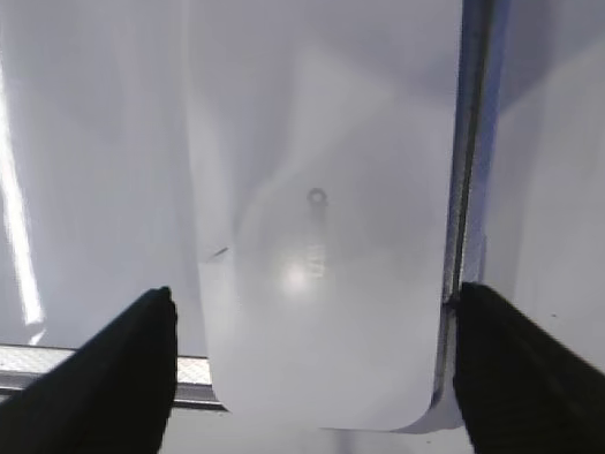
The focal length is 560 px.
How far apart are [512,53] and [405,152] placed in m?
0.051

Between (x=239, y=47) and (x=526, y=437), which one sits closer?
(x=526, y=437)

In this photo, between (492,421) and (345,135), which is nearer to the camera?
(492,421)

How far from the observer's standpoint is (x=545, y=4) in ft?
0.495

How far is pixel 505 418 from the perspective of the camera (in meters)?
0.095

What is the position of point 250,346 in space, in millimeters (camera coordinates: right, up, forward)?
(-14, -32, 154)

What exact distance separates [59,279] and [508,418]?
0.154 m

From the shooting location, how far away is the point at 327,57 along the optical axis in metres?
0.129

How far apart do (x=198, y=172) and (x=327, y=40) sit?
0.144 feet

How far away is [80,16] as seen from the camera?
162mm

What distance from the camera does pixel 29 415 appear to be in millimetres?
77

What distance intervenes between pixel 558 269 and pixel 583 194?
2.6cm

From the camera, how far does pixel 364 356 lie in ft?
0.503

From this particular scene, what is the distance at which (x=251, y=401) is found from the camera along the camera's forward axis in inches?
6.38

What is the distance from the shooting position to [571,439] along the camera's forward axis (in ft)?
0.236

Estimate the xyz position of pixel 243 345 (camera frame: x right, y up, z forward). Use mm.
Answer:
(-16, -32, 154)

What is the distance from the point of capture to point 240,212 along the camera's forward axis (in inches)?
5.52

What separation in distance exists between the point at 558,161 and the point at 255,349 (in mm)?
104

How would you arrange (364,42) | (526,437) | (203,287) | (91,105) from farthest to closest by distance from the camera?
1. (91,105)
2. (203,287)
3. (364,42)
4. (526,437)

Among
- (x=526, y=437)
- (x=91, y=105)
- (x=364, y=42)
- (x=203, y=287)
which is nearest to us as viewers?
(x=526, y=437)

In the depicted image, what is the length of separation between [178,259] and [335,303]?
2.53 inches

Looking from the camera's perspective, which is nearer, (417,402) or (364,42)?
(364,42)

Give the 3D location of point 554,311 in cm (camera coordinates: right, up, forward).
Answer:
(8.3, -2.8, 18.6)
